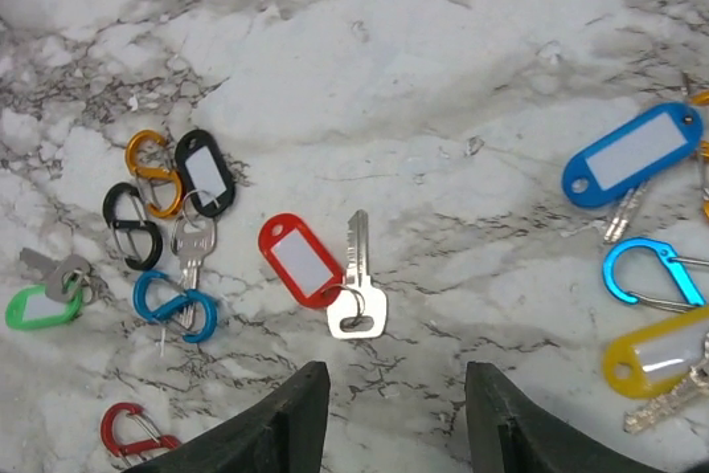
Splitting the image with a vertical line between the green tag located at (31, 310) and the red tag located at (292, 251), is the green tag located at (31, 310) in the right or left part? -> left
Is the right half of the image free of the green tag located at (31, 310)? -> yes
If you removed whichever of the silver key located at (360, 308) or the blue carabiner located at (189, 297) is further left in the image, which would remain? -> the silver key
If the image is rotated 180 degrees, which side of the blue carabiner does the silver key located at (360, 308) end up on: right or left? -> left
